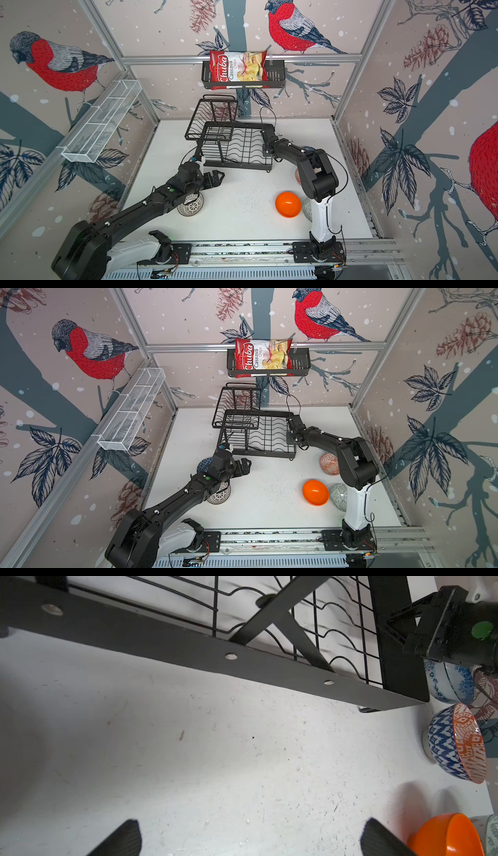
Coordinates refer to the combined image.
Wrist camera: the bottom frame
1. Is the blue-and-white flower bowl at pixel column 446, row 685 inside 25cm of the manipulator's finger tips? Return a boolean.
False
